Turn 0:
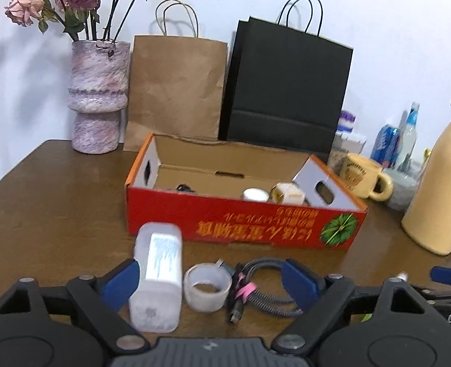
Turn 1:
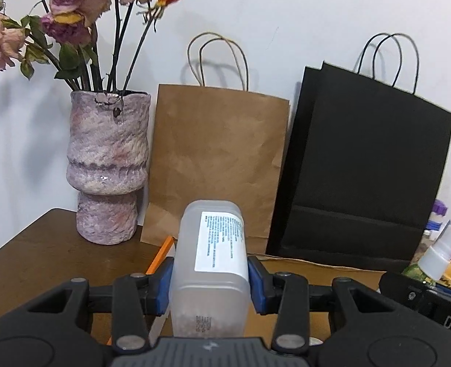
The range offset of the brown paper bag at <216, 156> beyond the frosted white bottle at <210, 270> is 281 mm.
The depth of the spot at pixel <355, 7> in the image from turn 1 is 373 mm.
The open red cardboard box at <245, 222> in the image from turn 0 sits 333 mm from the camera.
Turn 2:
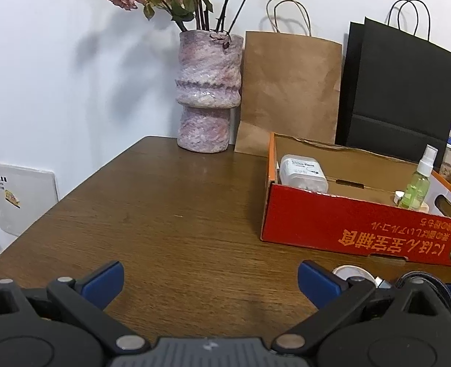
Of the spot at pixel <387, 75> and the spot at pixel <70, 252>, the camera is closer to the spot at pixel <70, 252>.
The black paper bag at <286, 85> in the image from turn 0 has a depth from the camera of 539 mm.
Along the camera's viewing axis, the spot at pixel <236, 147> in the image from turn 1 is 398 mm out.
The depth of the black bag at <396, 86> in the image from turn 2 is 436 mm.
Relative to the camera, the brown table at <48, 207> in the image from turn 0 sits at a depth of 339 mm.
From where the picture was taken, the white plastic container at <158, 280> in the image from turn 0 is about 190 mm away.
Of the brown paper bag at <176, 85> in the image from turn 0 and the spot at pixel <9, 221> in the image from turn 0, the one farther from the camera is the brown paper bag at <176, 85> in the image from turn 0.
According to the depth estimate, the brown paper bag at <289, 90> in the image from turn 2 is 516 mm from the camera.
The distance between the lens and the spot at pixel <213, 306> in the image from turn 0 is 241 mm.
